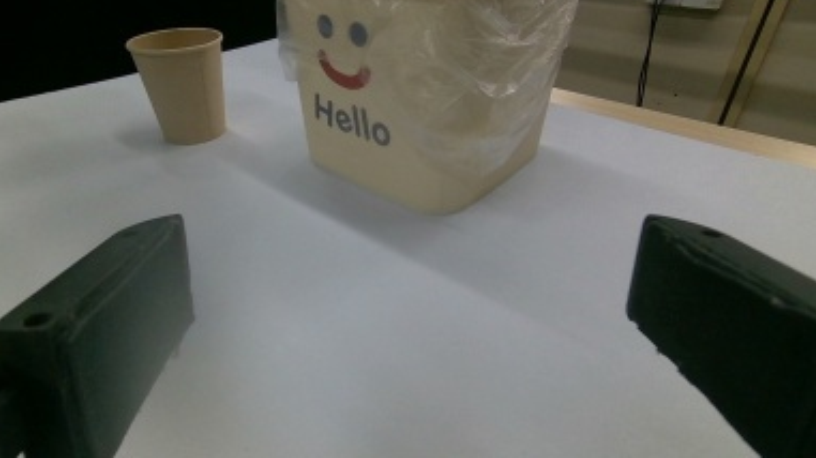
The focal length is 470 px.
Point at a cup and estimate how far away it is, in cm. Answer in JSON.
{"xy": [178, 84], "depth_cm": 35.7}
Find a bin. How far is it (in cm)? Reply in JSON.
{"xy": [416, 105], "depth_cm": 25.5}
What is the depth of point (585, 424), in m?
0.172
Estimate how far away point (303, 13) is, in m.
0.285
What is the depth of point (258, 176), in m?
0.341
